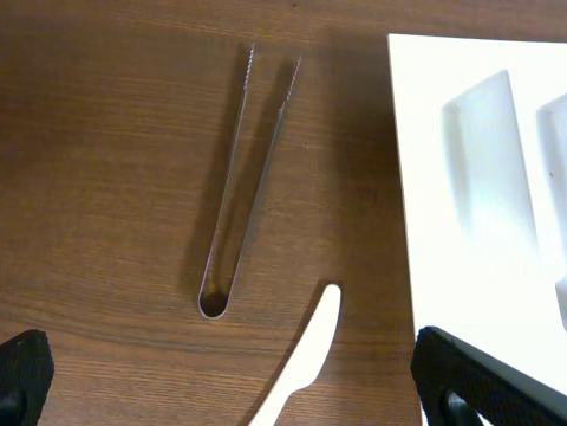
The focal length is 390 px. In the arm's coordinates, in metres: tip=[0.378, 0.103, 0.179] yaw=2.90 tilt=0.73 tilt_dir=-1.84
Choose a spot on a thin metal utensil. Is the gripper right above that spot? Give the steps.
Thin metal utensil: pixel (212, 297)
Going straight down, the gripper lands at: (226, 331)
Offset right in the image ≈ -0.011 m
Offset up in the image ≈ 0.024 m
Image right, in the arm's axes = (cos(yaw), sin(yaw)) = (cos(2.90), sin(2.90)) = (-0.971, 0.239)
Image up, in the arm's axes = (-sin(yaw), cos(yaw)) = (-0.239, -0.971)
Move = offset right * image right + offset up * image up = -0.011 * (-0.971, 0.239) + 0.024 * (-0.239, -0.971) = (0.005, -0.026) m
Target = tip + move = (0.378, 0.103) + (0.005, -0.026) = (0.383, 0.077) m
Distance to move = sqrt(0.005^2 + (-0.026)^2) = 0.026 m
Lined up (within 0.02 m)? 0.026 >= 0.02, so no
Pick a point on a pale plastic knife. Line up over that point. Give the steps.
Pale plastic knife: pixel (300, 372)
Going straight down, the gripper lands at: (226, 331)
Offset right in the image ≈ 0.053 m
Offset up in the image ≈ -0.028 m
Image right, in the arm's axes = (cos(yaw), sin(yaw)) = (cos(2.90), sin(2.90)) = (-0.971, 0.239)
Image up, in the arm's axes = (-sin(yaw), cos(yaw)) = (-0.239, -0.971)
Move = offset right * image right + offset up * image up = 0.053 * (-0.971, 0.239) + (-0.028) * (-0.239, -0.971) = (-0.045, 0.040) m
Target = tip + move = (0.378, 0.103) + (-0.045, 0.040) = (0.333, 0.143) m
Distance to move = sqrt((-0.045)^2 + 0.040^2) = 0.060 m
Lined up already (within 0.02 m)? 0.060 >= 0.02, so no
